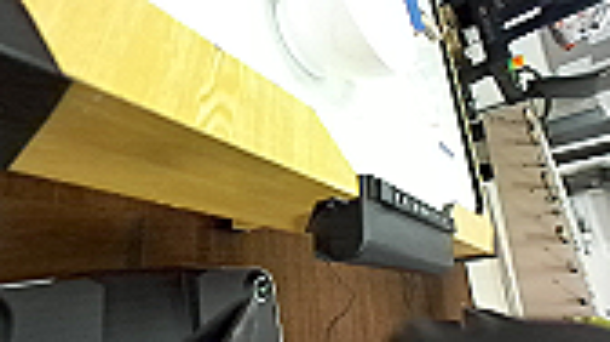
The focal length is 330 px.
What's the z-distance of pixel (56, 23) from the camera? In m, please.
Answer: 0.148 meters
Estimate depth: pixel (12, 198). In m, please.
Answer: 0.718 meters
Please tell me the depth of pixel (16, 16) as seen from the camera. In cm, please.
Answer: 14.1 centimeters
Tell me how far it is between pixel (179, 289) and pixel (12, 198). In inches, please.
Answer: 16.4 inches
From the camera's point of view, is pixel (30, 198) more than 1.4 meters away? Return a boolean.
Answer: false
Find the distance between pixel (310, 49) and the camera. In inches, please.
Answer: 11.4 inches
